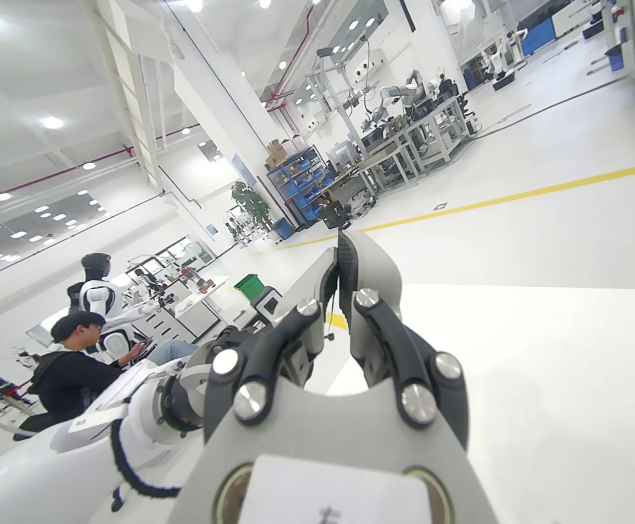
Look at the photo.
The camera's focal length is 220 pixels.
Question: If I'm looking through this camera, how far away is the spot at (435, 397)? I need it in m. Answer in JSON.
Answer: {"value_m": 0.064}

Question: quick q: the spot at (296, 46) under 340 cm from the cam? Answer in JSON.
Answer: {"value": false}

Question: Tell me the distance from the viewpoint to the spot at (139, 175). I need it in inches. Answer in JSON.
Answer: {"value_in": 237.7}

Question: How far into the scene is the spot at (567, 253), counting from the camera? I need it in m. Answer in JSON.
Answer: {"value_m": 1.158}

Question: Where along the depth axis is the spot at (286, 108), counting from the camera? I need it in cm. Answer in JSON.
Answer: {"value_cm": 640.8}

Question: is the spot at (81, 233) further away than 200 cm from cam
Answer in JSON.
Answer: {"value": true}

